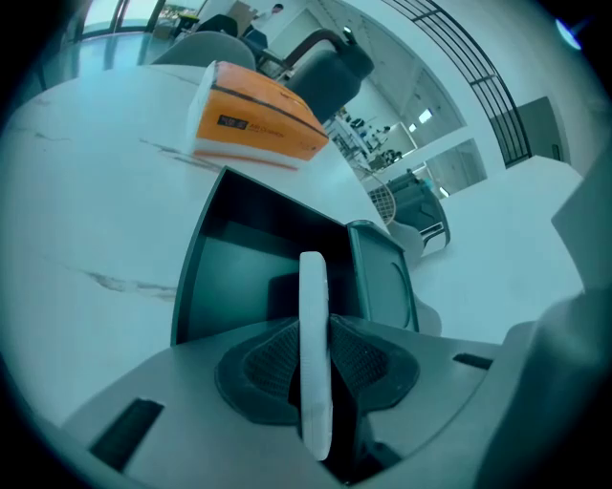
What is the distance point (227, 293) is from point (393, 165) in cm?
294.8

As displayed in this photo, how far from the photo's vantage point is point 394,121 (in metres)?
3.229

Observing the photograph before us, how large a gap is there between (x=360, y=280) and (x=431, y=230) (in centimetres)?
140.9

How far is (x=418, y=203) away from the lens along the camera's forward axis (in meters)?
1.040

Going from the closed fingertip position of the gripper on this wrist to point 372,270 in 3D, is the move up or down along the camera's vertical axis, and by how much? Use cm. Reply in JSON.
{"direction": "up", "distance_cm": 2.9}

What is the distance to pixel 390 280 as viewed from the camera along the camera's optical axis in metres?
0.152

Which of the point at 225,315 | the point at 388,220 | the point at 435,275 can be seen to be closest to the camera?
the point at 225,315

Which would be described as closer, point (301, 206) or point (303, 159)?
point (301, 206)

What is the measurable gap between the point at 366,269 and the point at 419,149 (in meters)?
2.938

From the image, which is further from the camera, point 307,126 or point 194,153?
point 307,126

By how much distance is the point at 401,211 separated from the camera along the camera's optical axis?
1.145 m

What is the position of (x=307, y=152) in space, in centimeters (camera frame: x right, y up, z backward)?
(-0.4, 12.5, -17.6)

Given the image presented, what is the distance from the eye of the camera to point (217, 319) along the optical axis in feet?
0.285

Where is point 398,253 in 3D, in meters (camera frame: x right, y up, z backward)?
(0.134, -0.014, -0.200)

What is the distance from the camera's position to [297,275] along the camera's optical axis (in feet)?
0.480

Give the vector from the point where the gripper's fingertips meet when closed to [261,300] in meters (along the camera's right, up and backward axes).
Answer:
(-0.049, 0.006, -0.004)

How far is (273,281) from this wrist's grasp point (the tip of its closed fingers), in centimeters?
4.9

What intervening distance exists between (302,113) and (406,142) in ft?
16.587

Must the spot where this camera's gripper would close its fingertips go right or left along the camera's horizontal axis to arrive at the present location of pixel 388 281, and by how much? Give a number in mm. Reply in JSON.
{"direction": "right", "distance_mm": 79}

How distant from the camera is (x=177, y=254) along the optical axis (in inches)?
3.23

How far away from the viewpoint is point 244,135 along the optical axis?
113 mm

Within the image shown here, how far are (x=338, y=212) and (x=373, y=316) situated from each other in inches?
7.56

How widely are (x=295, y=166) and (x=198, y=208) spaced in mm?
154

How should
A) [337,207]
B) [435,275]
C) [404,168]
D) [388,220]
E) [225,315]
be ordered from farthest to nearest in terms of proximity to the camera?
[404,168], [435,275], [388,220], [337,207], [225,315]

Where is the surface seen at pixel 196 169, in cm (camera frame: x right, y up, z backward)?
(-10.7, 7.1, -10.6)

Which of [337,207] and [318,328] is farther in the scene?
[337,207]

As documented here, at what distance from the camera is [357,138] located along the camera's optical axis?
4.486 ft
